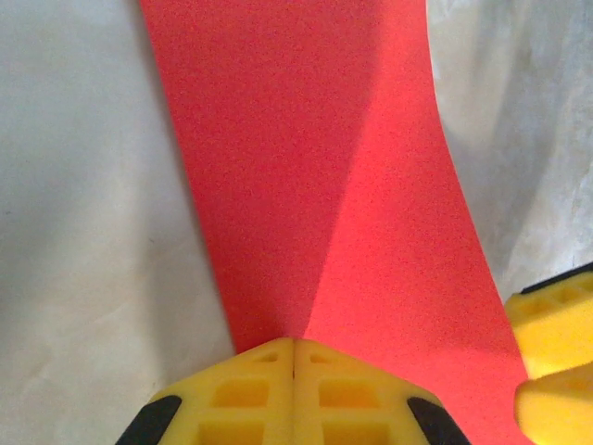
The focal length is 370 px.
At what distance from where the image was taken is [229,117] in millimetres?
81

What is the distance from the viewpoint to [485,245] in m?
0.160

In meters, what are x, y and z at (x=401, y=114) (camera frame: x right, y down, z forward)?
(0.036, -0.036, 0.118)

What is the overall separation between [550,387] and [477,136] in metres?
0.095

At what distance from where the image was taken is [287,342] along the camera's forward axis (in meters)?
0.088

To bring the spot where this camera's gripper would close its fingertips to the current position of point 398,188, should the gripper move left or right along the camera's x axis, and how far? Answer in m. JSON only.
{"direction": "right", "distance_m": 0.035}

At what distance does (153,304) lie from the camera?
0.242 feet

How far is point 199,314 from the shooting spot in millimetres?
80

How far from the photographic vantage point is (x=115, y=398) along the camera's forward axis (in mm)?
70

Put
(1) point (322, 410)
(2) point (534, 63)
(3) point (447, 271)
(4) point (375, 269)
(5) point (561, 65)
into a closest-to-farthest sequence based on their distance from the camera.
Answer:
(1) point (322, 410), (4) point (375, 269), (3) point (447, 271), (2) point (534, 63), (5) point (561, 65)

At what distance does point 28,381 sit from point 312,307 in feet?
0.209

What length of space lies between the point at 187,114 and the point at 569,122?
9.38 inches

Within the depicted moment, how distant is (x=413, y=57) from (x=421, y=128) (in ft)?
0.075

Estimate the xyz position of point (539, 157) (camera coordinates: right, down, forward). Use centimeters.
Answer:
(13.2, -3.6, 19.1)

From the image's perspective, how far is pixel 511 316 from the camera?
0.465 feet

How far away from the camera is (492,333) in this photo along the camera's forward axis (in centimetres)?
14.6

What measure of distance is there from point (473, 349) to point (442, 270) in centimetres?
3.9

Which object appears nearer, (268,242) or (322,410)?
(322,410)

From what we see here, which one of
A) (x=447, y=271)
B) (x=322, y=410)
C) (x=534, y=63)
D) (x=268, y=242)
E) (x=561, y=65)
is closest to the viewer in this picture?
(x=322, y=410)

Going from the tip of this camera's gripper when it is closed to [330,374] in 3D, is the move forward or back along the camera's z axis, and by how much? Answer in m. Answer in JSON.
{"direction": "back", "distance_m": 0.021}

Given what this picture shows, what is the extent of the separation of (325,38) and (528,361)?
13.6 centimetres

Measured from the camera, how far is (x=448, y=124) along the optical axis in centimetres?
13.6

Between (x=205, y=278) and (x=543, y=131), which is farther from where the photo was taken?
(x=543, y=131)

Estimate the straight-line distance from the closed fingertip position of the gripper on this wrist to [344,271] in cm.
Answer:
2.9

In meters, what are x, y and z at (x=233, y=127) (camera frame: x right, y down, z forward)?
(-0.013, -0.022, 0.082)

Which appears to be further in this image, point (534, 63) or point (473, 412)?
point (534, 63)

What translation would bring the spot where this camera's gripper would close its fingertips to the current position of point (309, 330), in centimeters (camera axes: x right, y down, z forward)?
(0.5, -0.6, 0.6)
